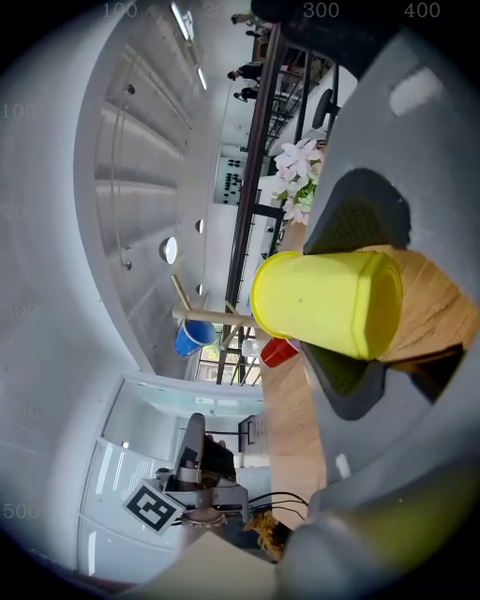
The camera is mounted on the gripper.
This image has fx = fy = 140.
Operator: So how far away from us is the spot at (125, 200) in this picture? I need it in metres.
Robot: 2.44 m
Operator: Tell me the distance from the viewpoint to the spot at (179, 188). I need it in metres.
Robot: 4.79 m
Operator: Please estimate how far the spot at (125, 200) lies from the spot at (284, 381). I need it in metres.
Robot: 4.32 m
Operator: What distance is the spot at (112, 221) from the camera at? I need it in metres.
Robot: 2.26 m
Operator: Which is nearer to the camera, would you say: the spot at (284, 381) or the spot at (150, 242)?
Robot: The spot at (284, 381)
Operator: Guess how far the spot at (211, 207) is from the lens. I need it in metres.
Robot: 5.49 m
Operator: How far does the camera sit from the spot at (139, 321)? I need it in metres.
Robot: 3.37 m
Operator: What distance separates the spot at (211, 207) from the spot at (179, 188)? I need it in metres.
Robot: 1.58 m
